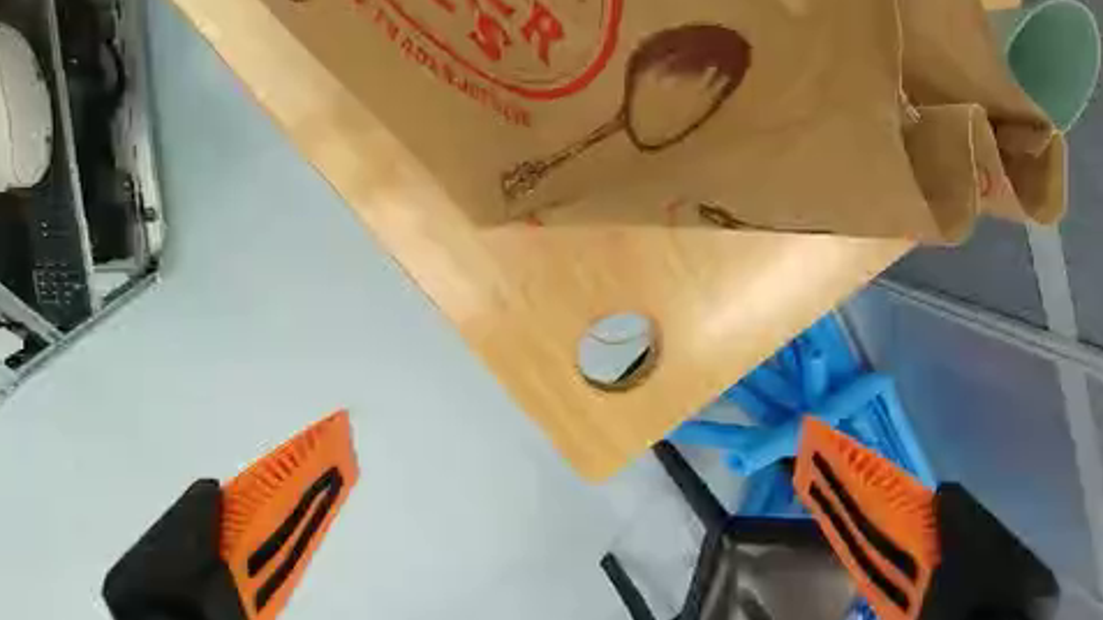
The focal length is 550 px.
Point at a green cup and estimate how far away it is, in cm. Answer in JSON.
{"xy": [1048, 38], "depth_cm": 36.6}
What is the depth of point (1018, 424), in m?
1.060
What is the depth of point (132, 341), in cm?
101.6
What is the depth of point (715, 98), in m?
0.195
